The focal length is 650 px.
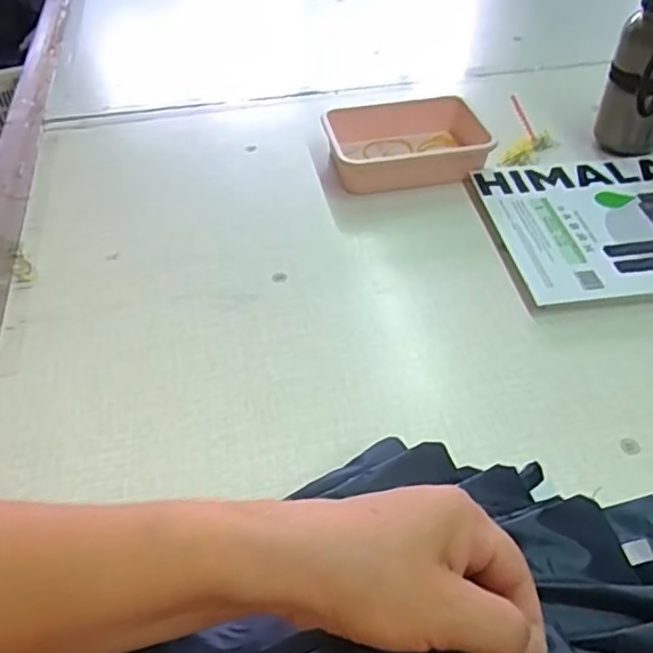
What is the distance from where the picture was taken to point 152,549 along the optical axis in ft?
0.73

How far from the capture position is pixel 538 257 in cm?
60.6

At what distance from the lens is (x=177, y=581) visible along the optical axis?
0.22 m

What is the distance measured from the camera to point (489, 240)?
634mm

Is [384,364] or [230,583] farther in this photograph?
[384,364]

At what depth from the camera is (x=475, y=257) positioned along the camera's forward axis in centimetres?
61.9

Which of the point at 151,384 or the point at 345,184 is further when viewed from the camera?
the point at 345,184

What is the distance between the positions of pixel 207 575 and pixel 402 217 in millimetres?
521

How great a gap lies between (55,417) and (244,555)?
32.7 centimetres

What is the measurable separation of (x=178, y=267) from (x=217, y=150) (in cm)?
23.0

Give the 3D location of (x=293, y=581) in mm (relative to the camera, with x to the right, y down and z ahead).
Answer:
(-11, 87, 222)

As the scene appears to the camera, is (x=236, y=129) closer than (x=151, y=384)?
No

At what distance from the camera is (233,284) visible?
60.1cm

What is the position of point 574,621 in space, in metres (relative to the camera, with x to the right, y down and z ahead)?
(0.113, 0.134, 0.294)

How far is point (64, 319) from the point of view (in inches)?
22.57

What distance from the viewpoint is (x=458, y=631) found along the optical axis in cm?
22.8

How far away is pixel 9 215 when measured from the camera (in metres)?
0.69

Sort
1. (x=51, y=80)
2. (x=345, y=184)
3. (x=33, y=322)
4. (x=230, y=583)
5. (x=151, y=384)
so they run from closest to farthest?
1. (x=230, y=583)
2. (x=151, y=384)
3. (x=33, y=322)
4. (x=345, y=184)
5. (x=51, y=80)

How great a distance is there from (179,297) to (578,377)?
1.142 ft

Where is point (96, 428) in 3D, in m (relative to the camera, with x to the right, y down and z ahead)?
(-0.173, 0.077, 0.488)

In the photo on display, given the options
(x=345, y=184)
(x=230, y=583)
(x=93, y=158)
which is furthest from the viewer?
(x=93, y=158)

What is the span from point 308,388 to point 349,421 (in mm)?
43

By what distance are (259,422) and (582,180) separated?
44.8 centimetres
